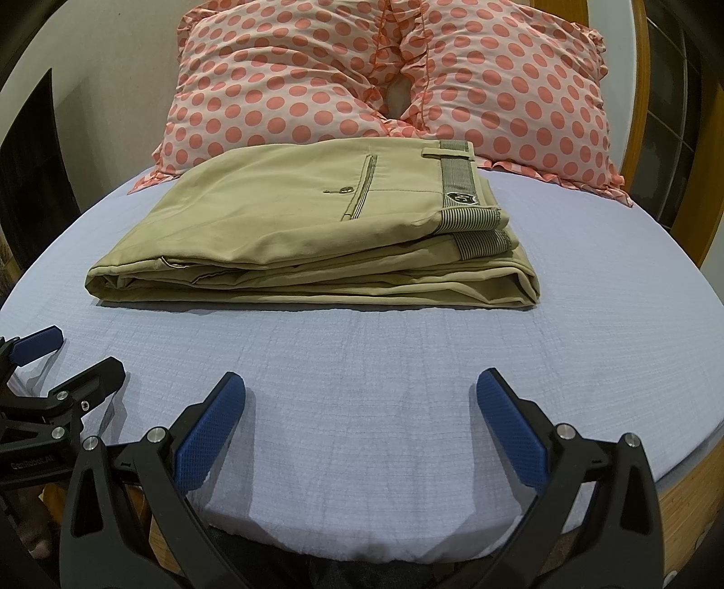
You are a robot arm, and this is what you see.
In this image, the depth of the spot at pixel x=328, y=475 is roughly 0.089m.
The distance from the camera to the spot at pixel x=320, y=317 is 0.148m.
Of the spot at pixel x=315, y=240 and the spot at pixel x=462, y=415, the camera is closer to the spot at pixel x=462, y=415.
